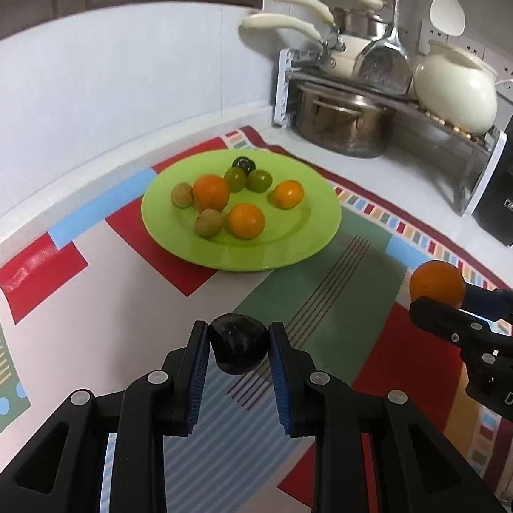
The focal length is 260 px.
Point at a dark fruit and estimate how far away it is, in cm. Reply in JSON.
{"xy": [240, 339], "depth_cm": 10.8}
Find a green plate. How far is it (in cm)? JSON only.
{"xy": [294, 234], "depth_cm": 25.7}
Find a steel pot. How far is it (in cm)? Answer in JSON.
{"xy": [343, 122], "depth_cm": 36.4}
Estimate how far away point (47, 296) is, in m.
0.209
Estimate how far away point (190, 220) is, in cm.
27.2
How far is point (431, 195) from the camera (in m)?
0.352
